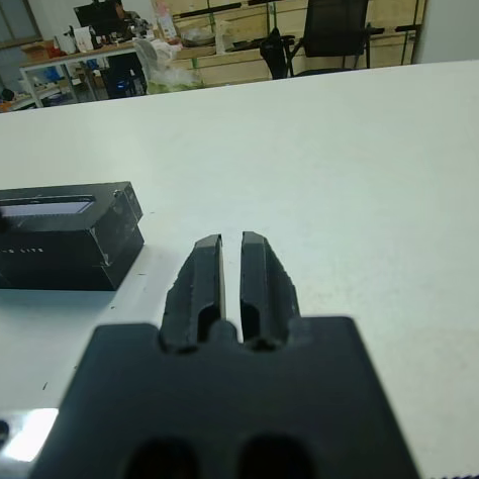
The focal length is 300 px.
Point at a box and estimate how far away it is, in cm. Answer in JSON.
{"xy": [39, 259], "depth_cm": 17.0}
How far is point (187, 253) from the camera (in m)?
0.199
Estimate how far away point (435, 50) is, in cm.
201.3
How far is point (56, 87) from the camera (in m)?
3.511
